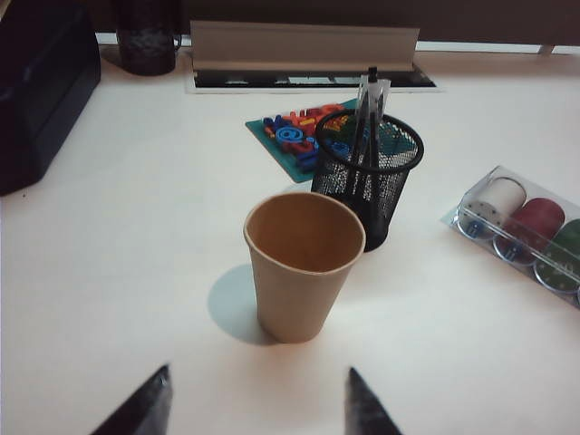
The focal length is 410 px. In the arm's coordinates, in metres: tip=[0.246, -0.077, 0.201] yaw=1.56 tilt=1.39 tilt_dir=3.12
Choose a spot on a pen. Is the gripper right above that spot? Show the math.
Pen: pixel (372, 81)
Spot straight below the gripper: below the picture
Gap right in the picture ~ 0.069 m
Gap up in the picture ~ 0.281 m
Picture right, in the arm's axes = (cos(yaw), sin(yaw)) = (cos(1.56), sin(1.56)) = (0.011, 1.000)
Picture up, in the arm's axes = (-sin(yaw), cos(yaw)) = (-1.000, 0.011)
Move = gap right * picture right + gap up * picture up = 0.069 * (0.011, 1.000) + 0.281 * (-1.000, 0.011) = (-0.280, 0.072) m
Target = tip + move = (0.246, -0.077) + (-0.280, 0.072) = (-0.034, -0.005) m
Length of the move = sqrt((-0.280)**2 + 0.072**2) = 0.289 m
Lined up (within 0.02 m)? 0.289 >= 0.02, so no
